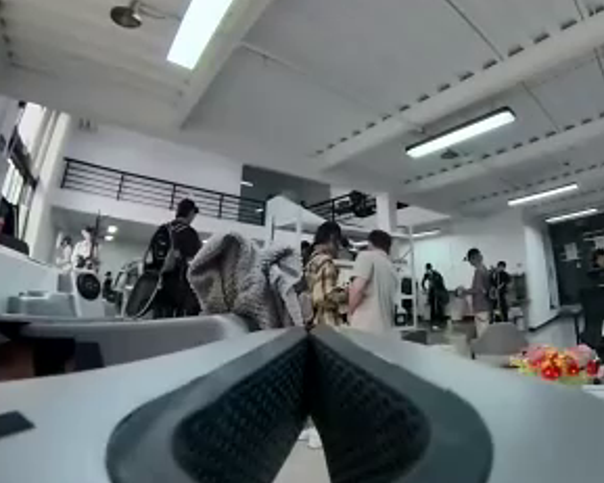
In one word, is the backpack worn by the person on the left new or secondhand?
Unknown
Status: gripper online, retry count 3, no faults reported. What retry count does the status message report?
3 retries
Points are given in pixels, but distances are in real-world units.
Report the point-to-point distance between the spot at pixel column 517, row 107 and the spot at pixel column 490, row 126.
0.79 meters
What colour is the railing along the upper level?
Black
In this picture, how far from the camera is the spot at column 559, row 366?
0.58 meters
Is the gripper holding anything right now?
No, its jaws don't appear to be holding anything.
